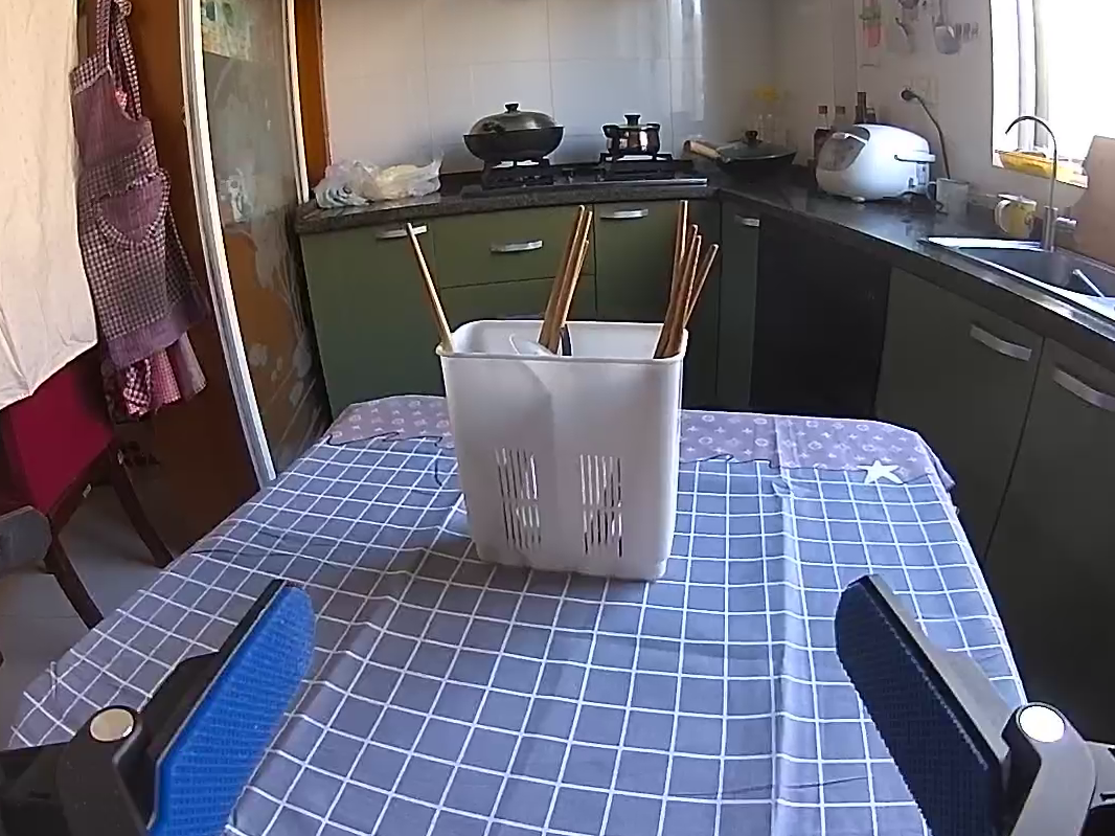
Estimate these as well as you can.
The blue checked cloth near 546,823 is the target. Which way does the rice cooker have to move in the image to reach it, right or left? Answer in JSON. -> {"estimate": "left"}
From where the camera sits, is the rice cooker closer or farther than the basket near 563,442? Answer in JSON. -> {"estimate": "farther"}
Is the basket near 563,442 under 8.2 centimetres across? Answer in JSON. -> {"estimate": false}
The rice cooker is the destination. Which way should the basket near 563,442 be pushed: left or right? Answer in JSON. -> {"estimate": "right"}
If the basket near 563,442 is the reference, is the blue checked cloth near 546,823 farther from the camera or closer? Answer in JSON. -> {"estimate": "closer"}
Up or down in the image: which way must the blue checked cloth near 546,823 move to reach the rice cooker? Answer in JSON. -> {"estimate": "up"}
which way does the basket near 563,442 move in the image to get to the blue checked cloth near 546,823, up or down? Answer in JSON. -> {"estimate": "down"}
